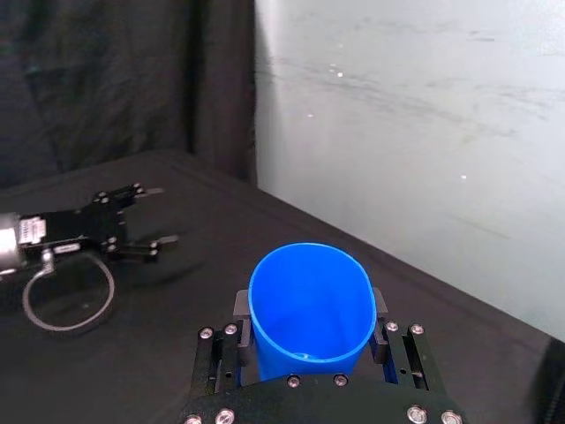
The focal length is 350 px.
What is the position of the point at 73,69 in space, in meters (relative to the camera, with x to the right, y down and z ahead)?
(-0.410, -0.287, 0.665)

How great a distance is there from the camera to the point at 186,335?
0.39 meters

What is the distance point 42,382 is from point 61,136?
0.53 meters

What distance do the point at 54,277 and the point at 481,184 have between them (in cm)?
71.3

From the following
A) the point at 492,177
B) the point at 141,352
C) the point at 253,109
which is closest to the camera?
the point at 141,352

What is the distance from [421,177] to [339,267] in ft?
2.01

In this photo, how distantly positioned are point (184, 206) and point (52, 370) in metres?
0.34

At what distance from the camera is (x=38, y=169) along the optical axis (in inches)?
27.47

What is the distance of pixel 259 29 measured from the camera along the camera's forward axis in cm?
89.8

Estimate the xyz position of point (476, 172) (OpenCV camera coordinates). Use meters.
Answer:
(0.354, -0.084, 0.642)

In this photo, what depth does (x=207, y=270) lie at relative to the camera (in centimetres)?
48.5

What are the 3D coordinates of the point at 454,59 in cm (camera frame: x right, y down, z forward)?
(29.3, -27.6, 60.2)

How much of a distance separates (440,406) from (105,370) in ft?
1.14

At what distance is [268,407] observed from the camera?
114mm

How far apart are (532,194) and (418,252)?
0.885ft

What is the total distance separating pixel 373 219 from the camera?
2.821 ft

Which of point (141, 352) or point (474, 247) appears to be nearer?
point (141, 352)

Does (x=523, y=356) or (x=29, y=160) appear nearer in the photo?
(x=523, y=356)

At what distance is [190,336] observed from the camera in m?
0.39

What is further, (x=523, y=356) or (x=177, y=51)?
(x=177, y=51)

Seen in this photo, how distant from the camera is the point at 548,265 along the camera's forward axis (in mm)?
610

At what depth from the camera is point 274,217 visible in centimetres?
60.3

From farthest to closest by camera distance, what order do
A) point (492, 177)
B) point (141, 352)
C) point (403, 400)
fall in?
point (492, 177)
point (141, 352)
point (403, 400)
